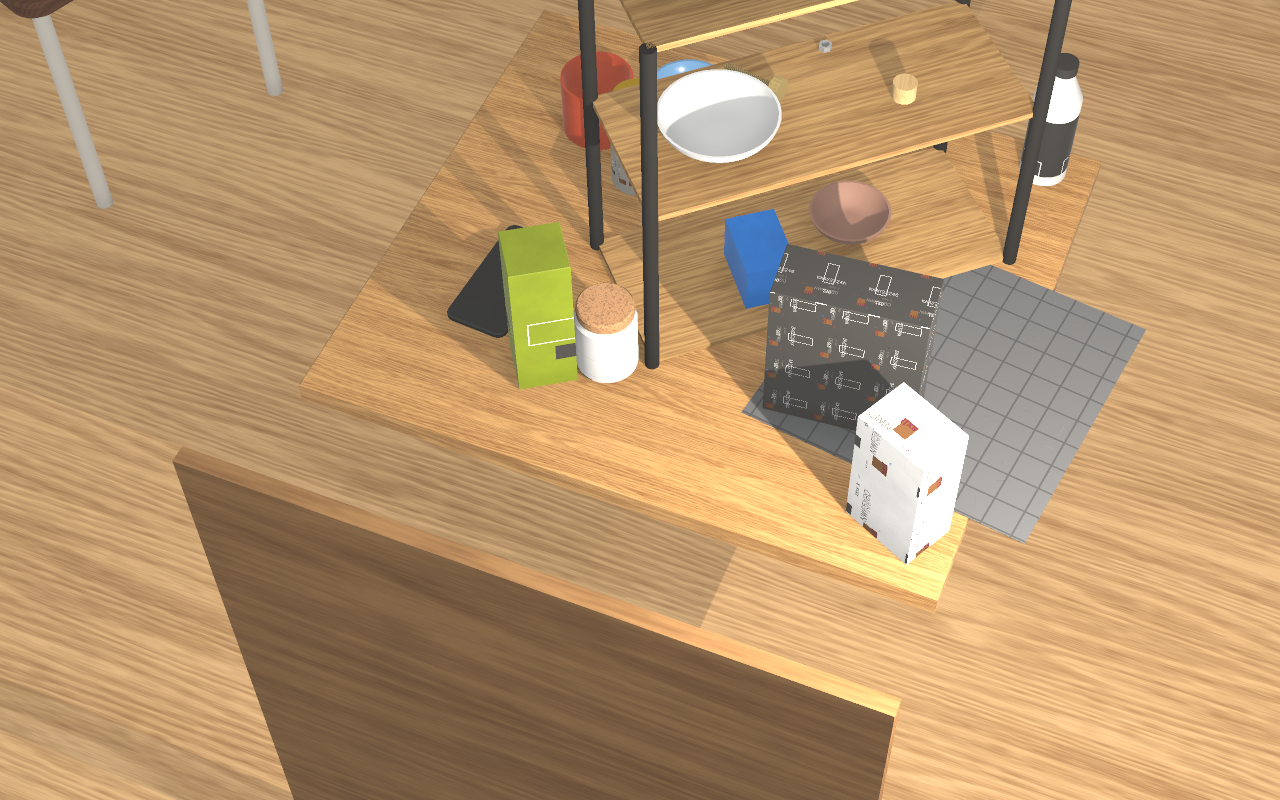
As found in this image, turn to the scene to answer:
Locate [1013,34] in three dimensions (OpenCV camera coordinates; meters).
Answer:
(0.690, -0.675, 3.556)

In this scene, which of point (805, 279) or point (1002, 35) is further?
point (1002, 35)

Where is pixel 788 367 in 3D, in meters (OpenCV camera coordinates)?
(0.158, -0.035, 2.054)

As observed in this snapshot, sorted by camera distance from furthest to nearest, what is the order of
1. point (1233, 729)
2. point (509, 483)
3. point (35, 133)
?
point (35, 133) → point (509, 483) → point (1233, 729)

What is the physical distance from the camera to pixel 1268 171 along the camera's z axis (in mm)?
3339

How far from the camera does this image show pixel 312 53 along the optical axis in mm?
3551

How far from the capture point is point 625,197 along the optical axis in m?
2.320

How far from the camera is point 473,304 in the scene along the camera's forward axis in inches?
87.07

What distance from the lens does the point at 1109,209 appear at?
329.1 cm

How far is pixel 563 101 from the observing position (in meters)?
2.341

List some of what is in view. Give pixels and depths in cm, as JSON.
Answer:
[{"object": "box", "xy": [845, 335], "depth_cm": 198.4}, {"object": "block", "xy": [754, 254], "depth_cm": 217.2}]

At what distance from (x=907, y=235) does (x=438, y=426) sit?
0.600m

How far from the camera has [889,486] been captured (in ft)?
6.348

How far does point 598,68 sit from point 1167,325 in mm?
1220

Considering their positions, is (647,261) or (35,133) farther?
(35,133)

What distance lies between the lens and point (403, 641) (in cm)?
205.8

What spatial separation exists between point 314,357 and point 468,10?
2.798 ft

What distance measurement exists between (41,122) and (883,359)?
202.1cm
